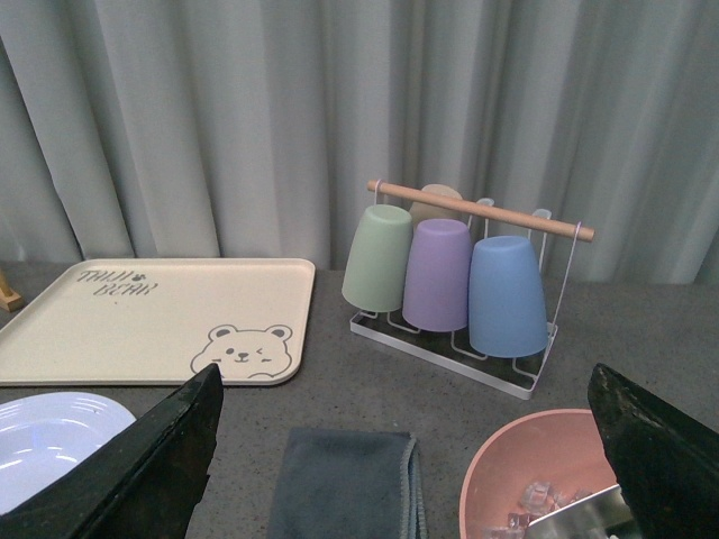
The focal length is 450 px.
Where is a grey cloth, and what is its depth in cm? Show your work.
Pixel: (343, 484)
Opposite edges: (276, 483), (421, 483)
Span in pixels = 421 − 276 = 145 px
Real span ≈ 12.3 cm
Distance = focal length × real span / span in pixels = 450 × 12.3 / 145 = 38.2 cm
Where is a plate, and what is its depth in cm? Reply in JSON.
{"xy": [45, 444], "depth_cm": 41.3}
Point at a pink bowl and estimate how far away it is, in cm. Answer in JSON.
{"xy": [539, 477], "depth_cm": 34.0}
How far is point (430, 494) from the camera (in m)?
0.378
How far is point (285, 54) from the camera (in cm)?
55.6
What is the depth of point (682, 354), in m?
0.539
